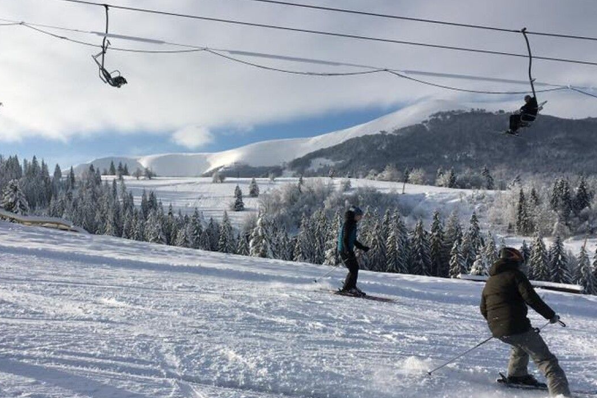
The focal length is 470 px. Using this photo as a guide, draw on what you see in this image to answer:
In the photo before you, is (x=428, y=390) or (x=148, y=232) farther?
(x=148, y=232)

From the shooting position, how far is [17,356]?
4.32m

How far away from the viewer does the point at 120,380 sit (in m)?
4.02

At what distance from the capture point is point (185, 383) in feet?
13.7

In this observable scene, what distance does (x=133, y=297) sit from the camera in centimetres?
778

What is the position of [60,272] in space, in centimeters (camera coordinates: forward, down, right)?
(960, 157, -513)

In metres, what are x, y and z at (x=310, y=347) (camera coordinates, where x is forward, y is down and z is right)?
(5.88, 1.89, 0.15)

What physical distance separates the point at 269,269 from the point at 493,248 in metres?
58.9

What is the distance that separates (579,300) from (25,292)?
38.4 feet

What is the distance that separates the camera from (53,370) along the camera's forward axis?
405cm

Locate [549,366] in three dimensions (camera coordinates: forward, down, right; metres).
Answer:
(4.76, 1.67, 2.47)

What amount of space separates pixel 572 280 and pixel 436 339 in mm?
69335

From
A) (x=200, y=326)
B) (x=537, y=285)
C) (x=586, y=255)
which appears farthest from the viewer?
(x=586, y=255)

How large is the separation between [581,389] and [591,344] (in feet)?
8.47

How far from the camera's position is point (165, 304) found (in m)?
7.52

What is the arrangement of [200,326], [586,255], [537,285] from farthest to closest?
[586,255] → [537,285] → [200,326]

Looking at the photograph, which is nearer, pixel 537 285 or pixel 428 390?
pixel 428 390

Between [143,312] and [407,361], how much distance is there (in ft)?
12.6

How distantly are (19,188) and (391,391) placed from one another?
60753 millimetres

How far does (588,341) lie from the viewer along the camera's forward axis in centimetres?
767

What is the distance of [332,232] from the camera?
2955 inches

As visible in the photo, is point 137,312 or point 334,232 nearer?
point 137,312

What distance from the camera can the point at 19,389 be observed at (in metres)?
3.56
